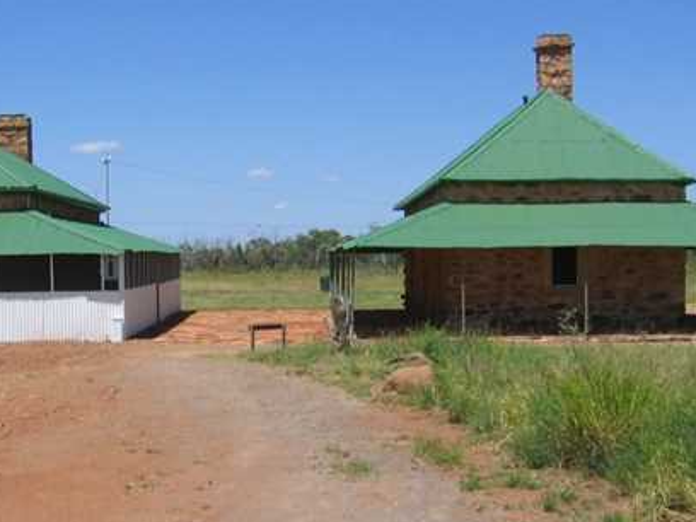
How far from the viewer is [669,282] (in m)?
27.4

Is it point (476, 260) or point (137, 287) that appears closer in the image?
point (476, 260)

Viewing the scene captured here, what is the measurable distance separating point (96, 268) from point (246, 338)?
13.4 ft

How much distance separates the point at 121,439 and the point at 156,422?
1.36m

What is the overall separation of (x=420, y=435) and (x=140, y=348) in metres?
14.9

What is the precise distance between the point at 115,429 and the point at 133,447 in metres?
1.43

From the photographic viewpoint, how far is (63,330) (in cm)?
2833

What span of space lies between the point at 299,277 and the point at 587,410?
57431 millimetres

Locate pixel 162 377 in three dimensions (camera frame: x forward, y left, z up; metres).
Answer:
(19.68, 3.04, -1.93)

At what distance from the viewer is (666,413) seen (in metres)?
9.82

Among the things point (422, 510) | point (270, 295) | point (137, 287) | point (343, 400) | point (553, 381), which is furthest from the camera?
point (270, 295)

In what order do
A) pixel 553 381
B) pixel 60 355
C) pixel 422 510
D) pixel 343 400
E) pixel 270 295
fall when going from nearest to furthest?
1. pixel 422 510
2. pixel 553 381
3. pixel 343 400
4. pixel 60 355
5. pixel 270 295

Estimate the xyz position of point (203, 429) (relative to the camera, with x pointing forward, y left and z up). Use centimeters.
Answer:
(1367, 164, -192)

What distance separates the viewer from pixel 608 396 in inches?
404

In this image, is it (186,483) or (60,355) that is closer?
(186,483)

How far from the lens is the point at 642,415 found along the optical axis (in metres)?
9.97

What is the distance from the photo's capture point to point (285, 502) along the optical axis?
31.1 ft

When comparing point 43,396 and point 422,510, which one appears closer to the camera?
point 422,510

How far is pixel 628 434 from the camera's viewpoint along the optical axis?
9.92m

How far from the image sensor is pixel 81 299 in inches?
1120

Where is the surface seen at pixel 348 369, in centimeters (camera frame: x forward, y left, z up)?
(1948, -1, -174)

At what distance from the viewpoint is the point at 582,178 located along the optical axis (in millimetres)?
27956

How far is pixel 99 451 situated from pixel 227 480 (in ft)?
7.27
